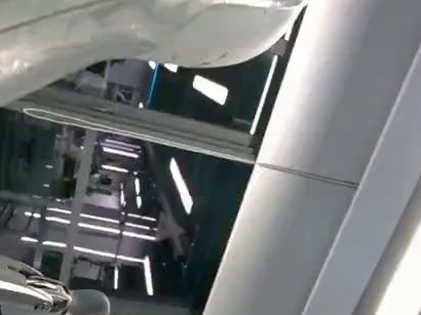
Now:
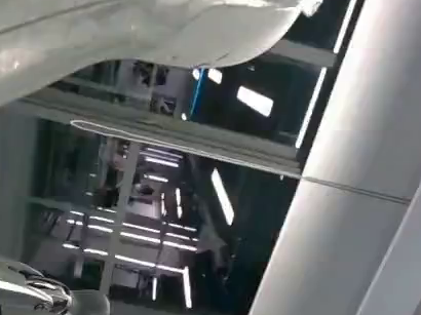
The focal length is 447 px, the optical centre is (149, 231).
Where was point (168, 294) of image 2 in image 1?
[130, 284]
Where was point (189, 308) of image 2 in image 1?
[150, 296]
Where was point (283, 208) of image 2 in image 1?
[239, 194]
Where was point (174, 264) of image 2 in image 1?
[134, 253]
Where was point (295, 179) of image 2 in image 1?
[249, 165]
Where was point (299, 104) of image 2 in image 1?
[252, 92]
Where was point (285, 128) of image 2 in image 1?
[240, 116]
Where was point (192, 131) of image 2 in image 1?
[149, 119]
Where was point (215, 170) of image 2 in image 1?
[172, 159]
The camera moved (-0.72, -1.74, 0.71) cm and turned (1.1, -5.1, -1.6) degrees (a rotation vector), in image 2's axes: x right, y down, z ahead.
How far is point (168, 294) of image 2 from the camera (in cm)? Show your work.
Same point in image 1: (130, 284)
Lens distortion: small
Corrected for the turn = (130, 284) rotated by (-1.1, 5.1, 1.6) degrees = (168, 293)
Parallax in y = 293 - 294 = -1 px, too small to triangulate
Depth: about 281.6 cm
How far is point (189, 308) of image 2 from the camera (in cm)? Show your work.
Same point in image 1: (150, 296)
Lens distortion: small
Corrected for the turn = (150, 296) rotated by (-1.1, 5.1, 1.6) degrees = (188, 306)
Parallax in y = 306 - 308 = -2 px, too small to triangulate
Depth: about 283.1 cm
